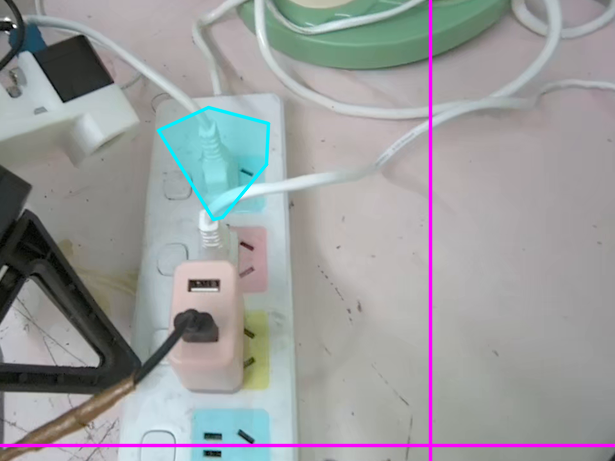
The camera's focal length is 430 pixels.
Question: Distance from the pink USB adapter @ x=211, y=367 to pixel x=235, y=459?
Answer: 0.049 m

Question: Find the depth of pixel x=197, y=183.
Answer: 0.240 m

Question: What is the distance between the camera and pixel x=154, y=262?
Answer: 0.219 m

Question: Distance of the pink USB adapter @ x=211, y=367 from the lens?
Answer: 0.153 m

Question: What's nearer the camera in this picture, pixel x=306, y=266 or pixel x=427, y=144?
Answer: Pixel x=306, y=266

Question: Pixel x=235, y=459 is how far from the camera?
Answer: 0.176 m

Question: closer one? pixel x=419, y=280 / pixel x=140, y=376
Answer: Pixel x=140, y=376

